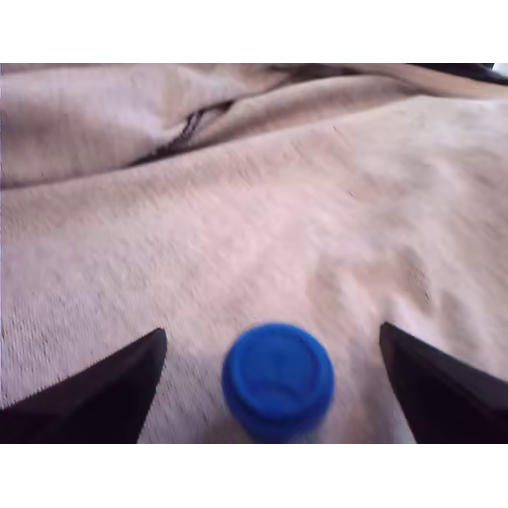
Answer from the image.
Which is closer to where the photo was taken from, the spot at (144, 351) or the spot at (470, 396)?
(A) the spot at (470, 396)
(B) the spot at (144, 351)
(A) the spot at (470, 396)

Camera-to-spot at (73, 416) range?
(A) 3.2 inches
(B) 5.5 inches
(A) 3.2 inches

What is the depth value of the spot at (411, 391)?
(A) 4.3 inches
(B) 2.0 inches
(A) 4.3 inches

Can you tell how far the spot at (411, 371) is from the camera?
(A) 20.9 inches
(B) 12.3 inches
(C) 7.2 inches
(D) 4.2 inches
(D) 4.2 inches

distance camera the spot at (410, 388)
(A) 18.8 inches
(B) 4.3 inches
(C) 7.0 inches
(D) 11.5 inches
(B) 4.3 inches

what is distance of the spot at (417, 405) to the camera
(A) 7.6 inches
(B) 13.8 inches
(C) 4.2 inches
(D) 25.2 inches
(C) 4.2 inches

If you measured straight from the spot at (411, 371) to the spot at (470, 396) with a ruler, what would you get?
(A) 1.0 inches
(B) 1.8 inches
(A) 1.0 inches

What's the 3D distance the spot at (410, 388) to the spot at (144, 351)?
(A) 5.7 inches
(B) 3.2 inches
(B) 3.2 inches

